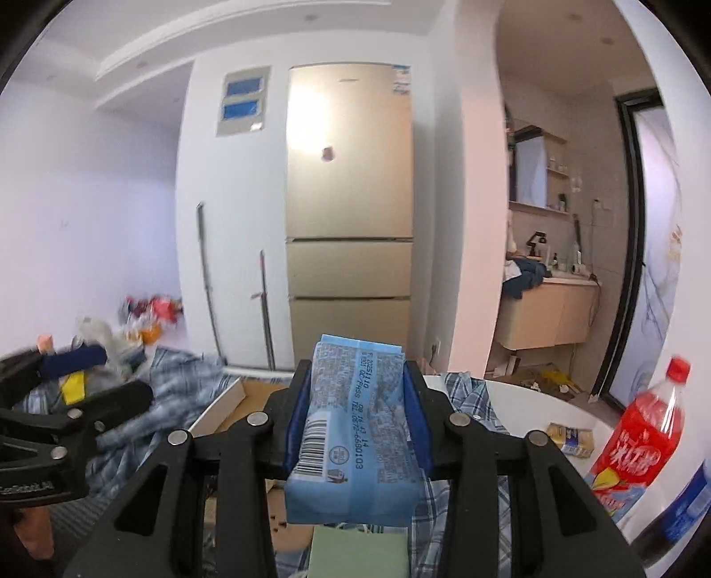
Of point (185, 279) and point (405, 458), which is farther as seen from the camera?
point (185, 279)

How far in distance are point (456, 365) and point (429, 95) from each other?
5.438 ft

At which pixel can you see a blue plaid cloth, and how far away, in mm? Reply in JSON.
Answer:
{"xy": [471, 395], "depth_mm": 414}

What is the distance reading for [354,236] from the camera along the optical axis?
1.085m

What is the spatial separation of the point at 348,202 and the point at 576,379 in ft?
6.660

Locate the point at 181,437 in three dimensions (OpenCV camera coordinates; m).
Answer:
(-0.052, 0.042, 0.062)

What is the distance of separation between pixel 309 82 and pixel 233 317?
148.1 cm

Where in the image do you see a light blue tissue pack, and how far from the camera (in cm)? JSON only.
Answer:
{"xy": [356, 427], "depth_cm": 8.5}

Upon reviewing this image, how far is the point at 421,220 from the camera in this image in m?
1.582

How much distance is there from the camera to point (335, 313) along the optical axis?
3.826 ft

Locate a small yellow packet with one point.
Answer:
[571,438]

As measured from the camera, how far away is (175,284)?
303.2 centimetres

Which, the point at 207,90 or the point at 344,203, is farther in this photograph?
the point at 207,90

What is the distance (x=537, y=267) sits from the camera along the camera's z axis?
1.164m

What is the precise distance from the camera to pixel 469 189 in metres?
1.104

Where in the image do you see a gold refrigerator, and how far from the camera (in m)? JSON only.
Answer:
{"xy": [349, 213], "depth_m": 1.061}

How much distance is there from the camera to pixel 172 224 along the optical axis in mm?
2887

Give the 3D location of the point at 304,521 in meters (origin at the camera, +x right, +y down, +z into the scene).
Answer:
(-0.016, 0.071, 0.064)

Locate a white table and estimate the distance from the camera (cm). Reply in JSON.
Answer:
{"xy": [525, 400], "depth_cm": 42.2}

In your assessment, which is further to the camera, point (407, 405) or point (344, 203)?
point (344, 203)

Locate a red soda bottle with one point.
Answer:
(645, 435)

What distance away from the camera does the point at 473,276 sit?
3.975 ft

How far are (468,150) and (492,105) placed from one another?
0.325m
